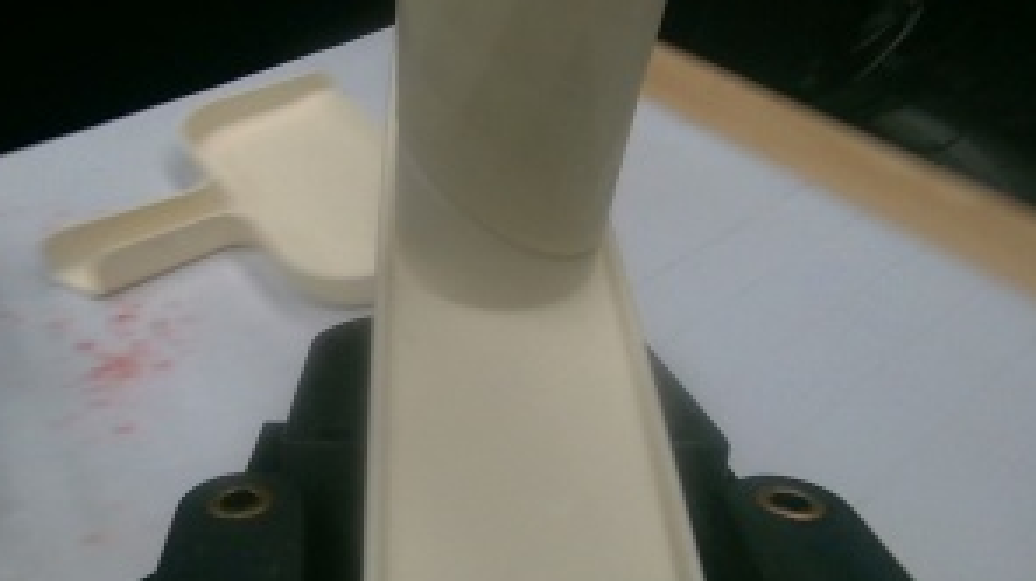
1. What length does the handle at (117, 250) have? A rough figure will do.
8 cm
2. What distance is the handle at (117, 250) from the camera at? A rough figure will do.
32 cm
